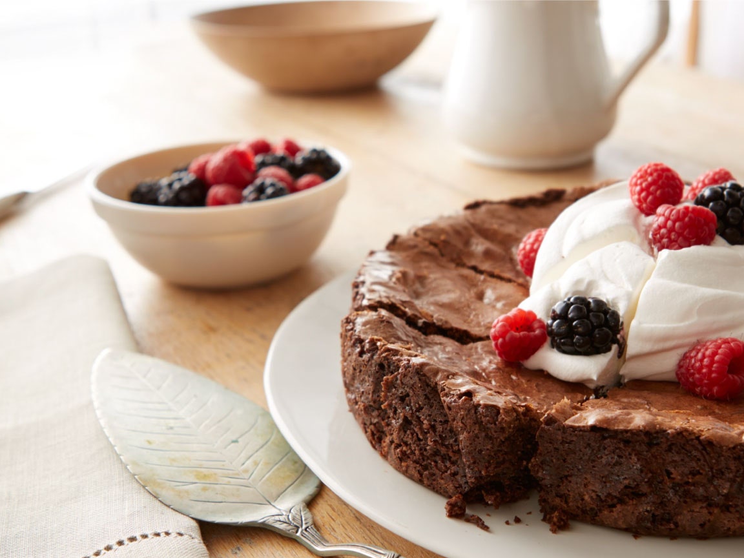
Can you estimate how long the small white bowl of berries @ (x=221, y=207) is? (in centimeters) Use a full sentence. Physically, the small white bowl of berries @ (x=221, y=207) is about 10.6 cm in length.
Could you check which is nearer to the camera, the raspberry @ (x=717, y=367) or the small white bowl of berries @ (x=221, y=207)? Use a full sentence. For the raspberry @ (x=717, y=367) versus the small white bowl of berries @ (x=221, y=207), closer to the camera is the raspberry.
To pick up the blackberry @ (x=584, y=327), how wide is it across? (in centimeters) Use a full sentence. Measured across, the blackberry @ (x=584, y=327) comes to 2.0 cm.
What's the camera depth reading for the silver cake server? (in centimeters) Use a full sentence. From where the picture was taken, the silver cake server is about 37.7 cm away.
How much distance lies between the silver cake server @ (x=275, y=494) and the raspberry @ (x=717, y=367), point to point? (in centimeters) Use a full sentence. Between the silver cake server @ (x=275, y=494) and the raspberry @ (x=717, y=367), the distance is 14.8 cm.
